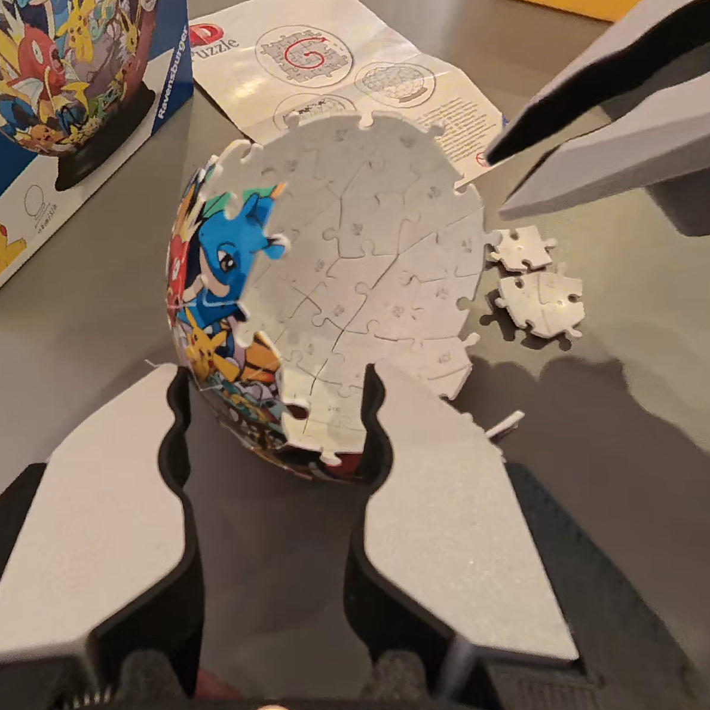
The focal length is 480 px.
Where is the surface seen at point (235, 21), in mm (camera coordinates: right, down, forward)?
(-85, -222, 343)

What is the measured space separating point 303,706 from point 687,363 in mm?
278

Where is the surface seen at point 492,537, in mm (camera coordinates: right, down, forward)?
(21, 29, 78)

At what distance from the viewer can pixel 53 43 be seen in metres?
0.19

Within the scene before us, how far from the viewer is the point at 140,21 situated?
0.23 m

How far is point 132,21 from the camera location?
0.23m

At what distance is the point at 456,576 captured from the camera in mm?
70

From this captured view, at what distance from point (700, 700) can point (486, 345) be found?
19.7cm

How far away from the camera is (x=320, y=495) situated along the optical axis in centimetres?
19.4

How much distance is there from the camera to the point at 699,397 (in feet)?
0.85

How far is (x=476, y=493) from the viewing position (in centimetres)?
8.6

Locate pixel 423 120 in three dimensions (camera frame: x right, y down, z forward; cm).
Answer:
(3.7, -14.0, 32.5)

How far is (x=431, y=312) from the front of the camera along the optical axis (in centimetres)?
21.3

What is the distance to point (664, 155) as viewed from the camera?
162 millimetres
